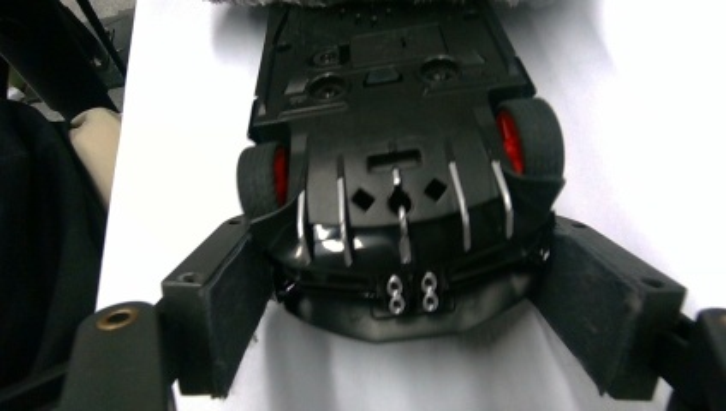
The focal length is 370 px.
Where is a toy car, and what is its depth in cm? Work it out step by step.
Location: (399, 172)
Edge pixels: (238, 174), (562, 169)
Apparent size = √((562 - 238)² + (174 - 169)²) = 324 px
Real size ≈ 6.6 cm
Distance from the camera = focal length × real size / apparent size = 370 × 6.6 / 324 = 7.5 cm
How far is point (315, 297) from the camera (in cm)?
7.8
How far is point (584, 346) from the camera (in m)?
0.069
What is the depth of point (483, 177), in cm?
7.1
